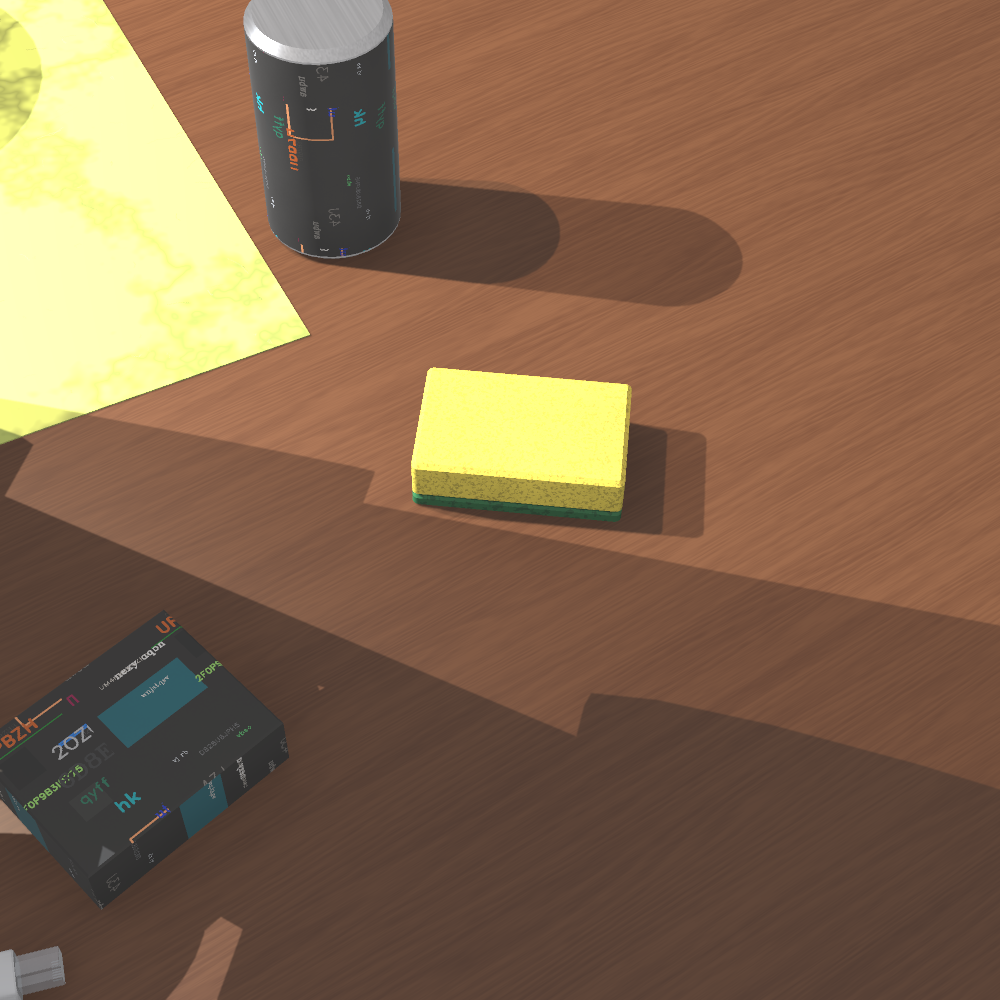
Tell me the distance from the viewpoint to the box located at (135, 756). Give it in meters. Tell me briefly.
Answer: Maybe 0.594m.
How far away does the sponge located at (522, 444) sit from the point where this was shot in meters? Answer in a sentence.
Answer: I'd estimate 0.691m.
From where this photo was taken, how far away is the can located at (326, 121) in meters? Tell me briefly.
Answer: Looks like 0.727m.
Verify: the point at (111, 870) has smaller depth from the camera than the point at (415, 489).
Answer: Yep
